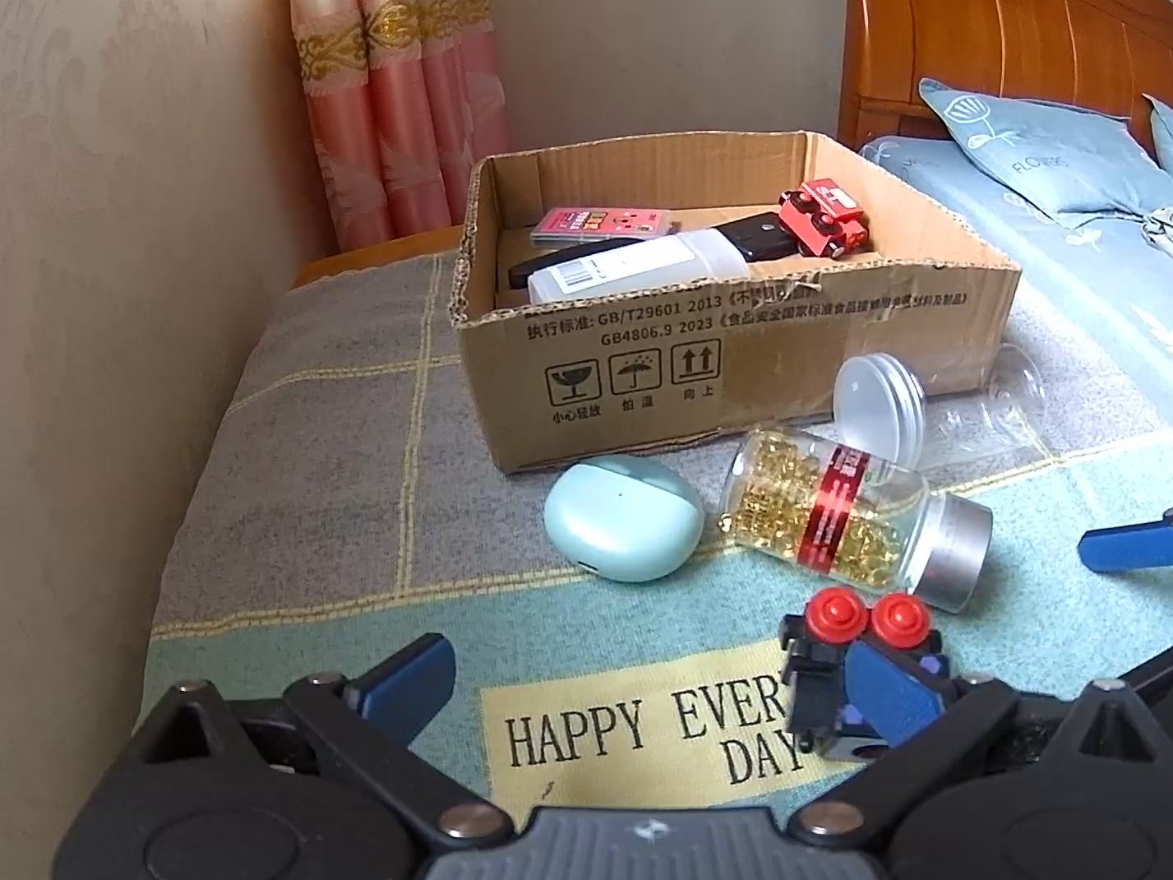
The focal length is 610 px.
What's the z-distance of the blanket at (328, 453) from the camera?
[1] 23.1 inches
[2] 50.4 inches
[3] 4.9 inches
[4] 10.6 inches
4
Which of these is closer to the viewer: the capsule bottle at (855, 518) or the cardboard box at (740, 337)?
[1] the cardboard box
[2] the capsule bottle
2
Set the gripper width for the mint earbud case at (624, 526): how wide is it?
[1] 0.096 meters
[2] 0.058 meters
2
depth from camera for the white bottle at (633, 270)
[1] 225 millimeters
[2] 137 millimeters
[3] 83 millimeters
1
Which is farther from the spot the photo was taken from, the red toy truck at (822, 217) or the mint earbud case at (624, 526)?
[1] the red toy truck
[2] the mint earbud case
1
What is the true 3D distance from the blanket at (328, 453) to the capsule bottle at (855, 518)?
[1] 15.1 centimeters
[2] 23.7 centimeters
2
